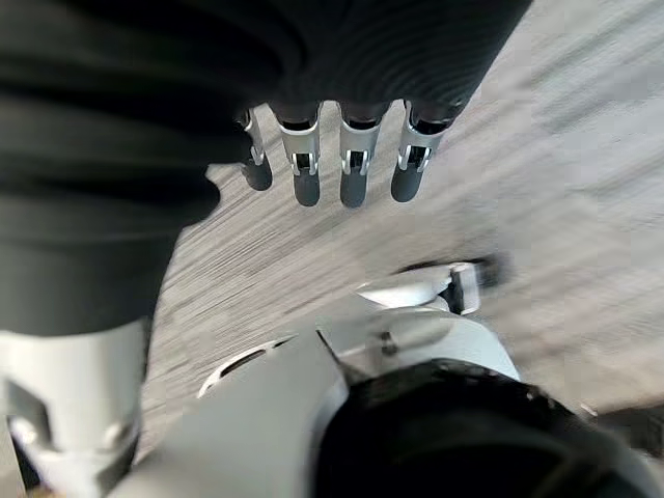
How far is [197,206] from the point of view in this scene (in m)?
0.060

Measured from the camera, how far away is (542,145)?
47.9cm

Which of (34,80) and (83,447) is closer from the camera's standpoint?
(34,80)

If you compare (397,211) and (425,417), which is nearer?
(425,417)

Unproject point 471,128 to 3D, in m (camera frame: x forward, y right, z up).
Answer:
(0.509, 0.240, 0.216)

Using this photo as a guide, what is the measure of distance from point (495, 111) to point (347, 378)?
0.525 meters

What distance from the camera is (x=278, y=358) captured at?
134mm

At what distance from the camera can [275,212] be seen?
2.210 ft

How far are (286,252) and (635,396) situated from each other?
0.627 metres

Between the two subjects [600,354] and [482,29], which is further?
[600,354]

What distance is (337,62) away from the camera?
6.3 cm

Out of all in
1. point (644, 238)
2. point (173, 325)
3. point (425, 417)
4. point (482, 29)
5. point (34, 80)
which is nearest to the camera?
point (34, 80)

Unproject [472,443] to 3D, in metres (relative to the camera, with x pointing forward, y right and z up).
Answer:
(0.115, 0.054, -0.067)

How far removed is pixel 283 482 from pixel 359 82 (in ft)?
0.357

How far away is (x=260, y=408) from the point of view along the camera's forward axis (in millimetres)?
113

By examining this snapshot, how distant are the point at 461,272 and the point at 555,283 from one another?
157 mm

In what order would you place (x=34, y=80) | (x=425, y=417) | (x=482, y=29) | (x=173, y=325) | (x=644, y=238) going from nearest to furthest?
(x=34, y=80) → (x=482, y=29) → (x=425, y=417) → (x=644, y=238) → (x=173, y=325)

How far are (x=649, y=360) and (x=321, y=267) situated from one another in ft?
1.765

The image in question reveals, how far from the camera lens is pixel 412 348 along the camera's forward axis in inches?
6.61

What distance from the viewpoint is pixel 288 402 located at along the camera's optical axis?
11.4 cm

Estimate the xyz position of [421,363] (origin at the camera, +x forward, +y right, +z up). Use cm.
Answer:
(15.7, 4.9, -5.1)

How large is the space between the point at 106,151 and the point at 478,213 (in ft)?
1.843

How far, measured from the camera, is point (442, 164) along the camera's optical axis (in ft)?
1.745
